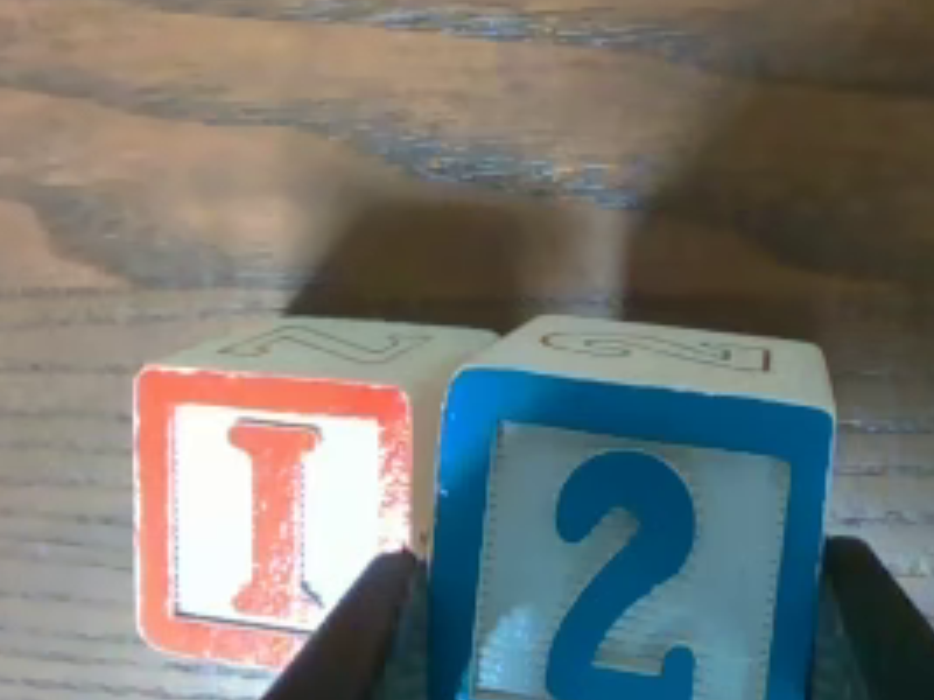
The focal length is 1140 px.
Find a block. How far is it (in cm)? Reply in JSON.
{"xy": [634, 456], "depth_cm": 8.1}
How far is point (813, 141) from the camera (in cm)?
12.6
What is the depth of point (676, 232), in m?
0.130
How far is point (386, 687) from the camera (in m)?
0.073
